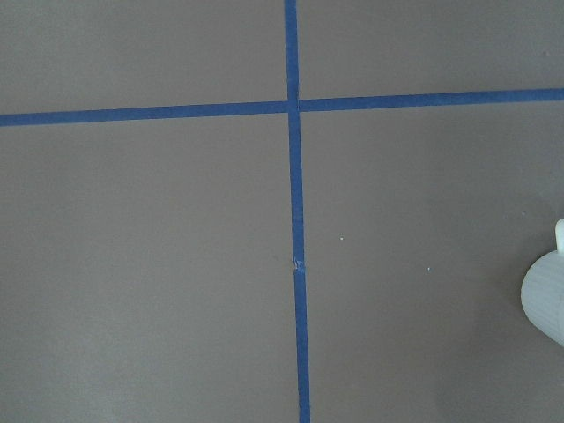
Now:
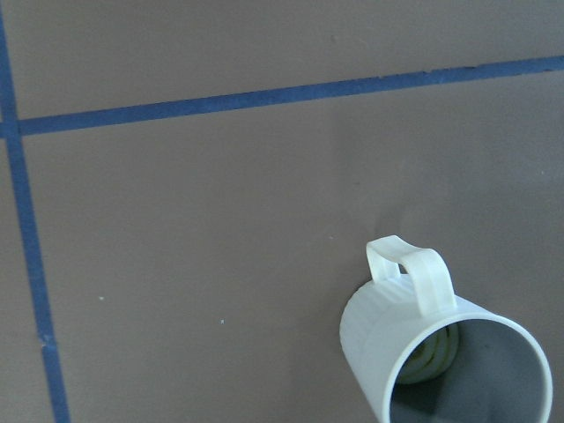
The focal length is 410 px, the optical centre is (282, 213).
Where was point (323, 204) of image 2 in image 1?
[520, 185]
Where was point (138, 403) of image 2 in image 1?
[357, 321]
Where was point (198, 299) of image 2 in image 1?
[412, 248]
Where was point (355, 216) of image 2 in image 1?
[545, 197]
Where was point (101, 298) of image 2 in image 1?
[341, 238]
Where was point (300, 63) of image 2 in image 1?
[516, 71]
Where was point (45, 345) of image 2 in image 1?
[297, 268]
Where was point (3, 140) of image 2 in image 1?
[287, 114]
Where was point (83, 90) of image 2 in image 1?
[349, 82]
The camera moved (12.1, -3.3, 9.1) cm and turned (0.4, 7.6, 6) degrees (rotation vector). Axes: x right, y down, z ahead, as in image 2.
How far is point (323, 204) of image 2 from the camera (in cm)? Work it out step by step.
Same point in image 1: (520, 185)
Lens distortion: small
Without the rotation = (520, 185) rotated by (-0.4, -7.6, -6) degrees = (448, 169)
Shift in x = 448 − 323 = 125 px
Pixels from centre = 448 − 282 = 166 px
Depth = (focal length × move right − pixels from centre × move ahead) ÷ shift = (410 × 12.1 − 166 × 9.1) ÷ 125 = (4961 − 1510.6) ÷ 125 = 3450.4 ÷ 125 = 27.6 cm
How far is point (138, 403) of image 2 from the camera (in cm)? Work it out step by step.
Same point in image 1: (357, 321)
Lens distortion: small
Without the rotation = (357, 321) rotated by (-0.4, -7.6, -6) degrees = (313, 317)
Shift in x = 313 − 138 = 175 px
Pixels from centre = 313 − 282 = 31 px
Depth = (focal length × move right − pixels from centre × move ahead) ÷ shift = (410 × 12.1 − 31 × 9.1) ÷ 175 = (4961 − 282.1) ÷ 175 = 4678.9 ÷ 175 = 26.7 cm
